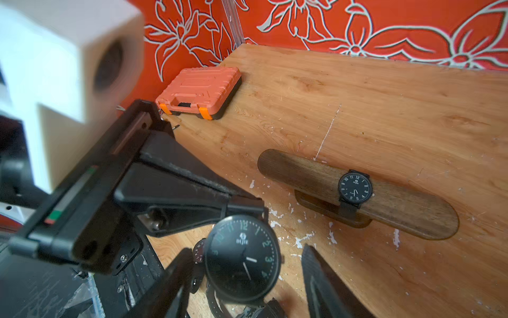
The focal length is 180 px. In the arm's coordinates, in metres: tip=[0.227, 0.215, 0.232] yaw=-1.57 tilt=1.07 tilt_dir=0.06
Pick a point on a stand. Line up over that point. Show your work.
Stand: pixel (398, 210)
Going straight down, the gripper lands at: (266, 276)
Error right in the image ≈ 0.172 m
Error up in the image ≈ 0.062 m
Image right, in the arm's axes = (cos(yaw), sin(yaw)) = (cos(-1.57), sin(-1.57)) = (0.001, -1.000)
Image up, in the arm's axes = (-sin(yaw), cos(yaw)) = (1.000, 0.001)
Move = error right * image right + error up * image up = 0.172 * (0.001, -1.000) + 0.062 * (1.000, 0.001) = (0.062, -0.172) m
New position = tip + move = (0.227, 0.215) + (0.062, -0.172) = (0.289, 0.043) m
Distance to move = sqrt(0.062^2 + (-0.172)^2) = 0.183 m
Lined up already (within 0.02 m)? 0.183 >= 0.02, so no
